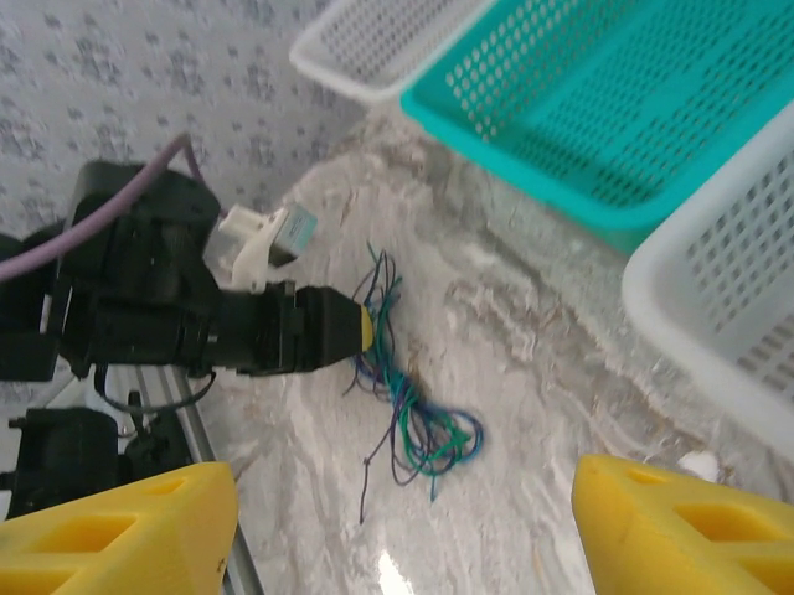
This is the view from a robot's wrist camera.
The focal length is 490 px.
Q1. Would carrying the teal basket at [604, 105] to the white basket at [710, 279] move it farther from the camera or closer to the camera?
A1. closer

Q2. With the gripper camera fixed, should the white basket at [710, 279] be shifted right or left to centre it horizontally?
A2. left

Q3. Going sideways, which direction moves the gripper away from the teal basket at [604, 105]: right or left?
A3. left

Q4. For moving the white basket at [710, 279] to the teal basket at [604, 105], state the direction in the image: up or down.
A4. up

